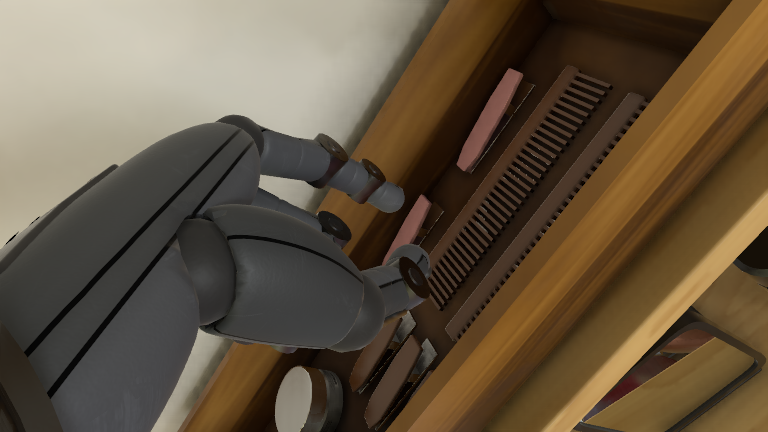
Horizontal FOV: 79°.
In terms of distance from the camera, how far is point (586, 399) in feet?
0.67

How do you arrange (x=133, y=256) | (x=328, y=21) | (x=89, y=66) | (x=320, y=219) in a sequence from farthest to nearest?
(x=328, y=21) → (x=89, y=66) → (x=320, y=219) → (x=133, y=256)

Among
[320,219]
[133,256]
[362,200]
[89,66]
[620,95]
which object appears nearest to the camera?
[133,256]

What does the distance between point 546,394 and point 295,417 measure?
0.16 metres

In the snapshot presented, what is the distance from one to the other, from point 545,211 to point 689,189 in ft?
0.20

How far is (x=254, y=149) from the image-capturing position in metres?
0.11

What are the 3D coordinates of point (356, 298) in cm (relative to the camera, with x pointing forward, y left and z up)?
(9.9, 0.6, -1.7)

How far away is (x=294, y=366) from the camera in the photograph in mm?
349

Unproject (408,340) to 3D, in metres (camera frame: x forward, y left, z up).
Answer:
(0.258, -0.014, -0.069)

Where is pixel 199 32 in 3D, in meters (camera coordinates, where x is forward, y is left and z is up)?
(0.255, 0.101, 0.100)

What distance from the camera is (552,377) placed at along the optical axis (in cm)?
21.1

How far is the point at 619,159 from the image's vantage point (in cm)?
15.2

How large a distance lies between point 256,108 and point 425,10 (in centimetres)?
12.3

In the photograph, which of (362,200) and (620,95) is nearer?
(362,200)

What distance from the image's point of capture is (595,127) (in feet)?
0.75

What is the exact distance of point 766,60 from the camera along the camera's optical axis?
15.8cm

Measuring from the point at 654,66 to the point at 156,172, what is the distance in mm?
220

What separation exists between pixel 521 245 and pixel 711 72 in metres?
0.11

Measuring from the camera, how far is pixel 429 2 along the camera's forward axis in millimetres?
293

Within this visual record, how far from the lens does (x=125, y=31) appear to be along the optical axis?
0.797 ft

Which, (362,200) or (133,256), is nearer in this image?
(133,256)

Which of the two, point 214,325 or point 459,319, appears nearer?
point 214,325

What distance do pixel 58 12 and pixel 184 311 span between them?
0.23 metres
